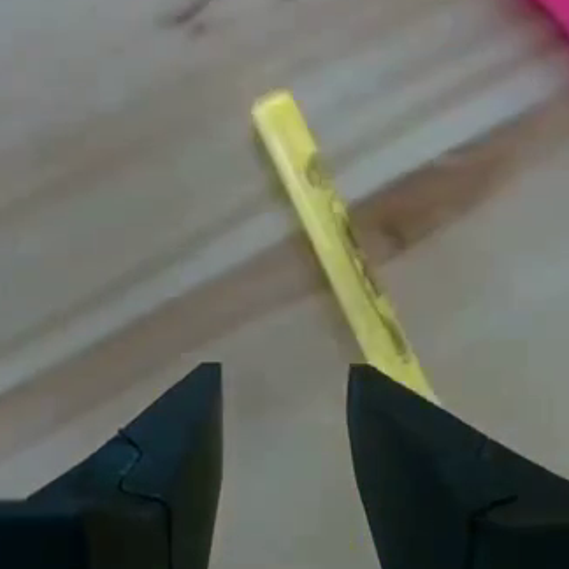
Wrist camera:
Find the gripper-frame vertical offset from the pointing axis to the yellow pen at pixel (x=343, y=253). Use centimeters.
2.1 cm up.
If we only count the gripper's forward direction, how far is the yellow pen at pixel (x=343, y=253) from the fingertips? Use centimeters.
2.5 cm.
